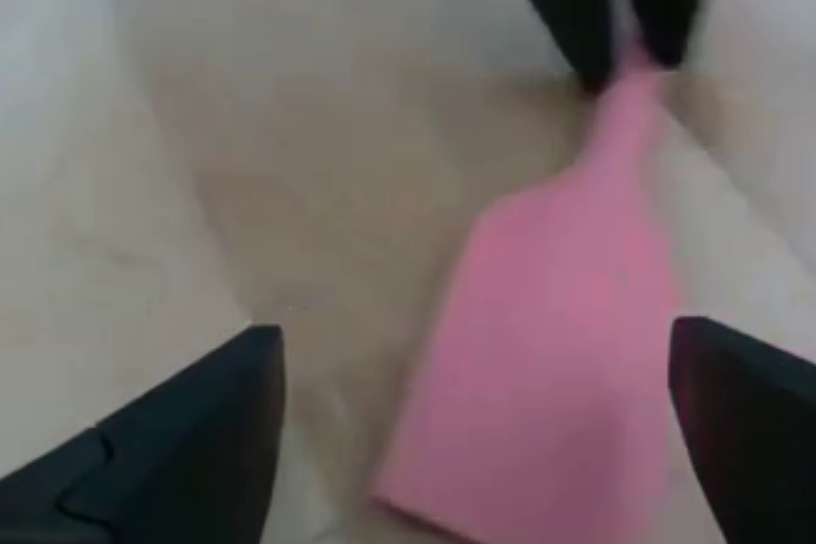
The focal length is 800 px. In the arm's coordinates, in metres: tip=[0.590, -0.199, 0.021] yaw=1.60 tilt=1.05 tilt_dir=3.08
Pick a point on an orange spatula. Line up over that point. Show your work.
Orange spatula: at (525, 458)
Going straight down, the gripper lands at: (461, 373)
Offset right in the image ≈ 0.009 m
Offset up in the image ≈ -0.012 m
Image right, in the arm's axes = (cos(yaw), sin(yaw)) = (cos(1.60), sin(1.60)) = (-0.029, 1.000)
Image up, in the arm's axes = (-sin(yaw), cos(yaw)) = (-1.000, -0.029)
Move = offset right · image right + offset up · image up = 0.009 · (-0.029, 1.000) + (-0.012) · (-1.000, -0.029) = (0.012, 0.009) m
Goal = tip + move = (0.590, -0.199) + (0.012, 0.009) = (0.602, -0.190) m
Length of the move = √(0.012² + 0.009²) = 0.015 m
Already lined up (within 0.02 m)? 0.015 < 0.02, so yes
